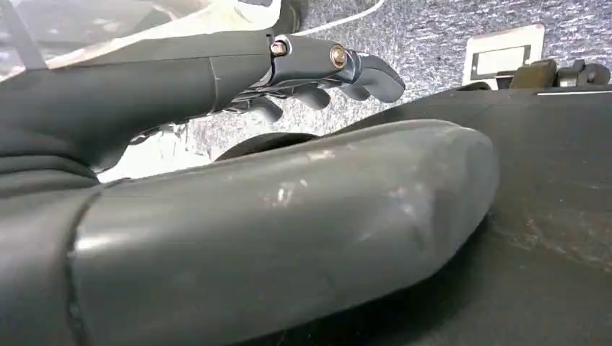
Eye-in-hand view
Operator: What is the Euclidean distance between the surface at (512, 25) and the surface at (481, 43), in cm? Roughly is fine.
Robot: 6
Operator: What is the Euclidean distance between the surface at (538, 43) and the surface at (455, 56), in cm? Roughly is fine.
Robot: 17
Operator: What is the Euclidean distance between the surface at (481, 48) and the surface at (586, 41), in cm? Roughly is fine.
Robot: 18
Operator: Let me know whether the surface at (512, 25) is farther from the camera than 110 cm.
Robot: No
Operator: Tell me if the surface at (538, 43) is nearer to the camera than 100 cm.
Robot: Yes
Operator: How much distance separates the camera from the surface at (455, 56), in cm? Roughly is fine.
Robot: 74
